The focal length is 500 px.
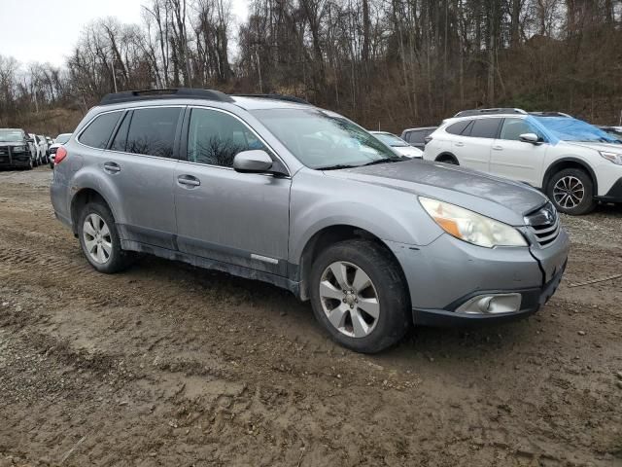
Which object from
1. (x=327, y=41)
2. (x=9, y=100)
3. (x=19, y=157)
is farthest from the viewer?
(x=9, y=100)

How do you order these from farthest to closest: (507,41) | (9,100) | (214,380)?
(9,100)
(507,41)
(214,380)

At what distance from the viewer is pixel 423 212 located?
309 centimetres

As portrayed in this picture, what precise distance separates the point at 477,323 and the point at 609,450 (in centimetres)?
90

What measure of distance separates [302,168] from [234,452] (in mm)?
1960

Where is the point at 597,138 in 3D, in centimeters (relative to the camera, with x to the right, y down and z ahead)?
(494, -163, 868)

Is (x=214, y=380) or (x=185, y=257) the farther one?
(x=185, y=257)

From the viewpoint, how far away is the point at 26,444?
261cm

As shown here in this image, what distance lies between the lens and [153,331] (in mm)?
3863

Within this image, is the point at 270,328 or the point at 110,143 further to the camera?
the point at 110,143

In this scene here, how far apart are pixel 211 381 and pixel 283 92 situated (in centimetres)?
4026

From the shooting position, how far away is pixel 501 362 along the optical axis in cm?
330

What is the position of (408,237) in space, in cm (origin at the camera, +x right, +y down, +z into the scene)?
(60, 3, 307)

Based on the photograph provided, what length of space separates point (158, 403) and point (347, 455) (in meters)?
1.16

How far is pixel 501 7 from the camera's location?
3119cm

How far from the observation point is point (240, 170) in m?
3.67

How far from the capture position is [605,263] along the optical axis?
544 centimetres

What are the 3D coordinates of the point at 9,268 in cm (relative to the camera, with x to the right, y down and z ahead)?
(-330, 38, 550)

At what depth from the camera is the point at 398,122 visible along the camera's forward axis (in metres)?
32.3

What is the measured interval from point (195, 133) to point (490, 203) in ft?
8.19

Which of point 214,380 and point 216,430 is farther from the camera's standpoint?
point 214,380

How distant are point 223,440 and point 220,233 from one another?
1.81 metres

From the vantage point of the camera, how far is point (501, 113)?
9.76 m
